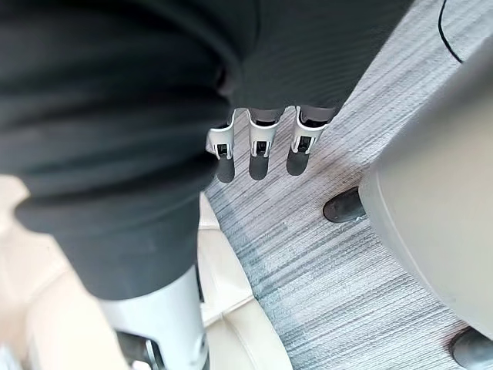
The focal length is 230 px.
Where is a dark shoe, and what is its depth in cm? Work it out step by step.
Pixel: (344, 206)
Opposite edges: (338, 194), (346, 221)
Apparent size = sqrt((346 - 338)**2 + (221 - 194)**2) = 28 px
True size ~ 6.5 cm
Depth = focal length * true size / apparent size = 230 * 6.5 / 28 = 53.4 cm
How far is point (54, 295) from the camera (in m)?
0.345
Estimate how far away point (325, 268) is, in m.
0.570
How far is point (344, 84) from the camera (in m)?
0.089
